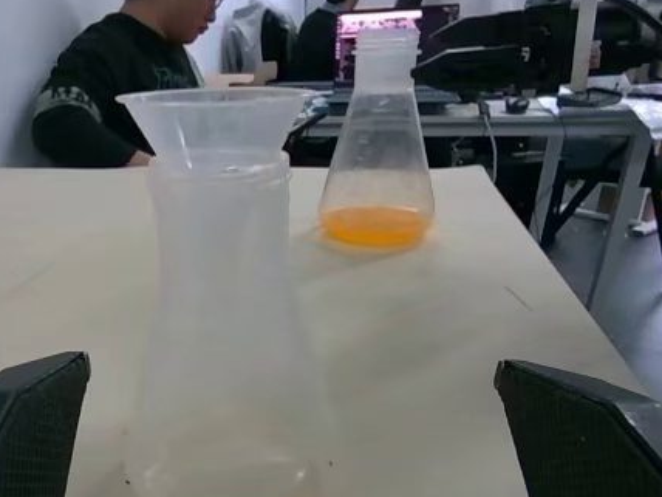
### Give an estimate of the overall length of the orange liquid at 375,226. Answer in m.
Looks like 0.089 m.

